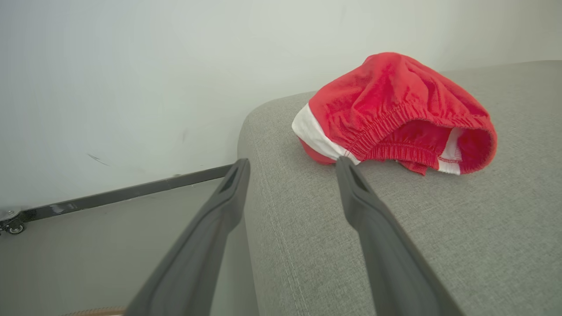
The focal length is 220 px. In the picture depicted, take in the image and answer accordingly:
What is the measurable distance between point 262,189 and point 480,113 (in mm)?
232

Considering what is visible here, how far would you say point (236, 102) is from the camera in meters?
0.68

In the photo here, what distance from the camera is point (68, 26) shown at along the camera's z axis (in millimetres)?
457

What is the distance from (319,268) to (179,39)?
0.60 metres

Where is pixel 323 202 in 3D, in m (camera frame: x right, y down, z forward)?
(0.042, 0.045, 0.221)

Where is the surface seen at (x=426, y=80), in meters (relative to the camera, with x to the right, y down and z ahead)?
(0.131, -0.070, 0.195)

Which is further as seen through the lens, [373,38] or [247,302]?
[373,38]

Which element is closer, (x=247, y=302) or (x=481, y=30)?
(x=247, y=302)

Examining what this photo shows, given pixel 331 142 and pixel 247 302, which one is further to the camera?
pixel 247 302

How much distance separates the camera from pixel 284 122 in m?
0.35

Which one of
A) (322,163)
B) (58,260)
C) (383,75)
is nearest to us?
(383,75)

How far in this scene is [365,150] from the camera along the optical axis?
19.6cm

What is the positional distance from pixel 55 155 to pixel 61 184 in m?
0.11

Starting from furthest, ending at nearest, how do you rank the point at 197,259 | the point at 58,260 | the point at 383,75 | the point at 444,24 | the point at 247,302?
the point at 444,24 > the point at 58,260 > the point at 247,302 > the point at 383,75 > the point at 197,259

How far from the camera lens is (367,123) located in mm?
189

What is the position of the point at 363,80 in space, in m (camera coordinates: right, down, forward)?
(0.076, -0.071, 0.199)

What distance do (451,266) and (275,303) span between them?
0.487ft

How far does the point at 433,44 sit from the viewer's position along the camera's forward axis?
752 mm

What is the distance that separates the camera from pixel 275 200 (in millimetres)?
253

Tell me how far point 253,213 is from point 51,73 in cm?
62.4

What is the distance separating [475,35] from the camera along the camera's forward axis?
779mm

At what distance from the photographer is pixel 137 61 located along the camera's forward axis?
0.54m

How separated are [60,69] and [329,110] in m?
0.67
